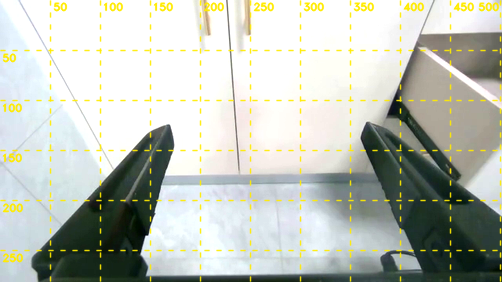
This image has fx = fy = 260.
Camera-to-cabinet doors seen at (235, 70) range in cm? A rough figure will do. 61
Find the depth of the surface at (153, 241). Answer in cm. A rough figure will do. 83
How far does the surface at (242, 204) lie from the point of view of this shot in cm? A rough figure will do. 92
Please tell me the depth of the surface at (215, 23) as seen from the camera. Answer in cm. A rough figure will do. 53
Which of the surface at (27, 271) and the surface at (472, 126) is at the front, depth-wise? surface at (472, 126)
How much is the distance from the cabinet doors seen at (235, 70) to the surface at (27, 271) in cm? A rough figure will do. 64
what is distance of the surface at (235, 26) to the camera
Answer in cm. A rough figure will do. 53
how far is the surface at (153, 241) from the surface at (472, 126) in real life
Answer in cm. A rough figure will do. 89
